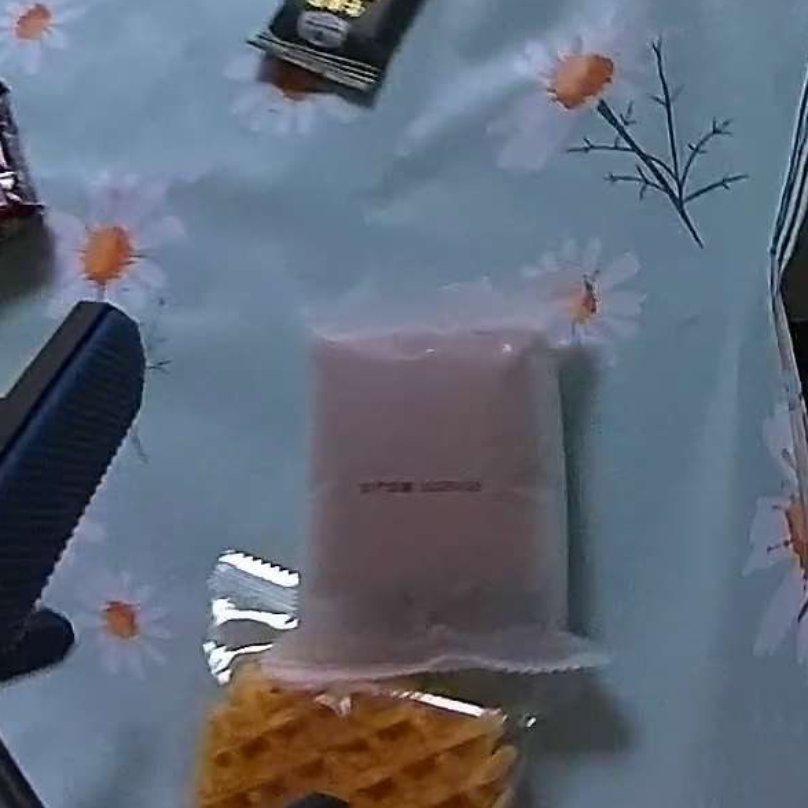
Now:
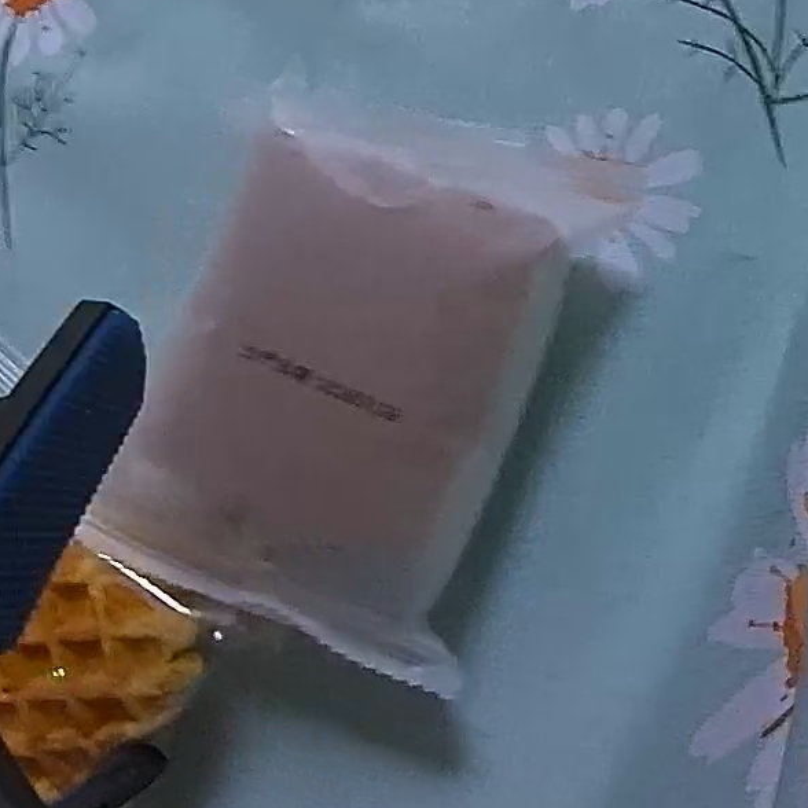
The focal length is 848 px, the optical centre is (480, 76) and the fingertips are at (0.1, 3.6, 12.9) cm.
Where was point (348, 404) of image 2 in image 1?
[445, 492]
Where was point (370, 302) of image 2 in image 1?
[428, 415]
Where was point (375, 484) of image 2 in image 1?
[485, 538]
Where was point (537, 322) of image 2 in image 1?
[547, 397]
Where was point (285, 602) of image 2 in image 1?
[462, 651]
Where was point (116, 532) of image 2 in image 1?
[330, 662]
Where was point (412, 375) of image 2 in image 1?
[480, 457]
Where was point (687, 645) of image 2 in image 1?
[732, 581]
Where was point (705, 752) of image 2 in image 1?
[766, 649]
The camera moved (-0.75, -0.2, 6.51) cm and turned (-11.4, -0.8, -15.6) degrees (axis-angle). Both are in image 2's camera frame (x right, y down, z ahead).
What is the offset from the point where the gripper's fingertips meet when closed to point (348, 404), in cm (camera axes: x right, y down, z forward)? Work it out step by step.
Same point in image 1: (445, 492)
Lens distortion: too large to triangulate
Estimated depth: about 13.6 cm
Right of the camera: about -2.3 cm
Down from the camera: about 5.6 cm
Offset = (right, down, depth) - fingertips = (-2.3, 5.6, 13.6) - (0.1, 3.6, 12.9) = (-2.4, 2.0, 0.7) cm
Would the fingertips close on that exact spot? no
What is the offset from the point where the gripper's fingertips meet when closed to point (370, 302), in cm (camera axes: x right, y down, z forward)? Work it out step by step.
Same point in image 1: (428, 415)
Lens distortion: too large to triangulate
Estimated depth: about 14.1 cm
Right of the camera: about -1.9 cm
Down from the camera: about 3.9 cm
Offset = (right, down, depth) - fingertips = (-1.9, 3.9, 14.1) - (0.1, 3.6, 12.9) = (-2.0, 0.3, 1.2) cm
Would the fingertips close on that exact spot? maybe
